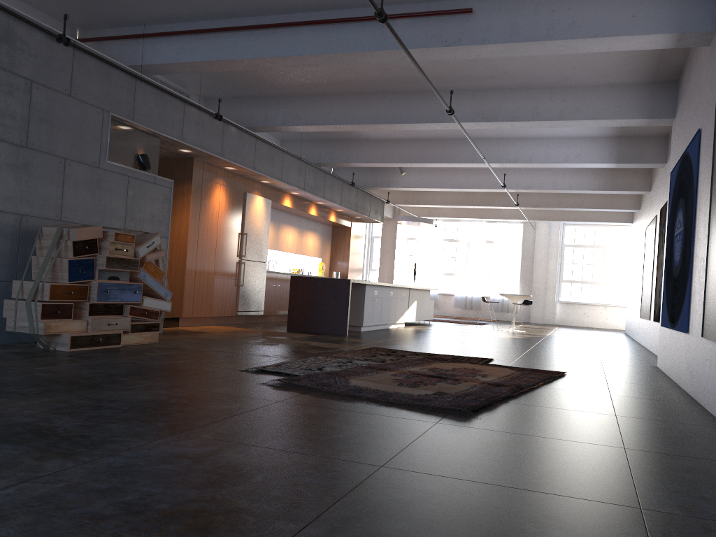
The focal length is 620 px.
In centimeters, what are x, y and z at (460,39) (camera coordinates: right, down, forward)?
(81, -259, 661)

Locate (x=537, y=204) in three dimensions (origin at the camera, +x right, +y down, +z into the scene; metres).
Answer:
(4.35, -2.21, 17.62)

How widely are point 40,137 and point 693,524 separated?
6851 mm

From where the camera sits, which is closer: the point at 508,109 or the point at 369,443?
the point at 369,443

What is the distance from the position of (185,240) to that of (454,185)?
7.63 m

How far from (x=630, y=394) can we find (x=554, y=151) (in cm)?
717

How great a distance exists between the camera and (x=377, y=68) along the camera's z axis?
29.0ft

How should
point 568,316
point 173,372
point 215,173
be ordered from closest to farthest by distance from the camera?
point 173,372 → point 215,173 → point 568,316

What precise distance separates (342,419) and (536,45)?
183 inches

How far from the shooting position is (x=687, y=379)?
20.3ft

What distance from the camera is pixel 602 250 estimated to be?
22612mm

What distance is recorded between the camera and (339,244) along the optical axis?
1664 centimetres

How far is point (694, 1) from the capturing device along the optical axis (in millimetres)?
5913

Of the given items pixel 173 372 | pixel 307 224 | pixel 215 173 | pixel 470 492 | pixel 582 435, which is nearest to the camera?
pixel 470 492

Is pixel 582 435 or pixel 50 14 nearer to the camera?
pixel 582 435

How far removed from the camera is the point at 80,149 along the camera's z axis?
23.2 ft

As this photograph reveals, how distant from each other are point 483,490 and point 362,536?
749mm

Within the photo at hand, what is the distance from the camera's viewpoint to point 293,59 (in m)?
7.33

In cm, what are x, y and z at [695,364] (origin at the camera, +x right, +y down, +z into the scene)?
(293, 78, 583)

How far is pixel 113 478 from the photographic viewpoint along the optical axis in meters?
2.41

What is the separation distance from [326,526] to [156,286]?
19.3 ft

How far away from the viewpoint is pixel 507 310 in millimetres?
23165

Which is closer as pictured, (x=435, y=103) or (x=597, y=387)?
(x=597, y=387)
